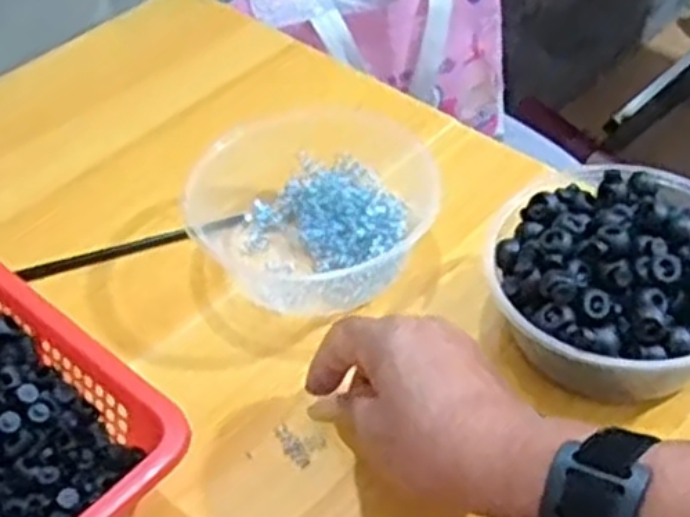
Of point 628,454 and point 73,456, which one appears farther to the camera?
point 73,456

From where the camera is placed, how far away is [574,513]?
0.358 m

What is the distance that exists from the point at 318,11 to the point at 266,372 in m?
0.399

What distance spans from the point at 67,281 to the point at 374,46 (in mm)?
356

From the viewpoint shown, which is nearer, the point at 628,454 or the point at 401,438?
the point at 628,454

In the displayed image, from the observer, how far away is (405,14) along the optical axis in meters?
0.805

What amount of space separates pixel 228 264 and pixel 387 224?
0.101 metres

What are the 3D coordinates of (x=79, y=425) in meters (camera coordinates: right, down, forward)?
(-0.122, 0.077, 0.446)

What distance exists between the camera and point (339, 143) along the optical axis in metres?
0.598

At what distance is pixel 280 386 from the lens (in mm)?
516

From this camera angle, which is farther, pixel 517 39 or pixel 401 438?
pixel 517 39

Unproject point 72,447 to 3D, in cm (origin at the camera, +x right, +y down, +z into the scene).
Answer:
(-12.4, 8.6, 44.2)

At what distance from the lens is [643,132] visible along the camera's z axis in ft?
4.644

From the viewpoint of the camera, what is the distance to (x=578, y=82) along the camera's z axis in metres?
1.456

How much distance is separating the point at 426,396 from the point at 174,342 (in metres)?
0.193

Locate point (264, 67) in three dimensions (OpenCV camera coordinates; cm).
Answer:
(-6.1, -14.5, 72.8)

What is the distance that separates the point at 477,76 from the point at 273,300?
419 mm

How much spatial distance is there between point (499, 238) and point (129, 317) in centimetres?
21.8

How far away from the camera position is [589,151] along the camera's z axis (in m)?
1.197

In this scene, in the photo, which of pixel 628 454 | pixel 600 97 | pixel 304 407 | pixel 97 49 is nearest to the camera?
pixel 628 454

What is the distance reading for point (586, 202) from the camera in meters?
0.521

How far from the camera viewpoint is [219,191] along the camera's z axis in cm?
62.8

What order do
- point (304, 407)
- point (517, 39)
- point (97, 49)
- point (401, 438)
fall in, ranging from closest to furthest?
1. point (401, 438)
2. point (304, 407)
3. point (97, 49)
4. point (517, 39)
